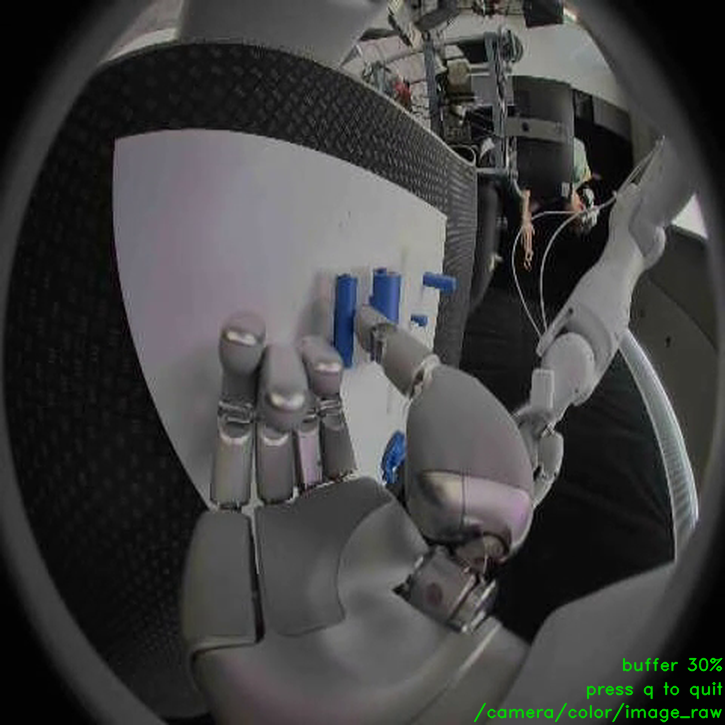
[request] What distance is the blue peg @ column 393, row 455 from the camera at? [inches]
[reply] around 12.7 inches
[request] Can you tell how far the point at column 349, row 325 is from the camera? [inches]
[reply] around 5.6 inches
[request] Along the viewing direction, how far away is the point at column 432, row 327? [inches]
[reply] around 13.9 inches
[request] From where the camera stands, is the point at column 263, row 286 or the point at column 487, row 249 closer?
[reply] the point at column 263, row 286
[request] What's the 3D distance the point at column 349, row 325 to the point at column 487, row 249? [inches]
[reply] around 57.2 inches
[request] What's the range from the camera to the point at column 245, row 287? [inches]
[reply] around 3.8 inches
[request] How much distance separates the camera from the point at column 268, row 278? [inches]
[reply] around 4.2 inches
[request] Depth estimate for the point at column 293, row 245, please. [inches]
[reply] around 4.4 inches
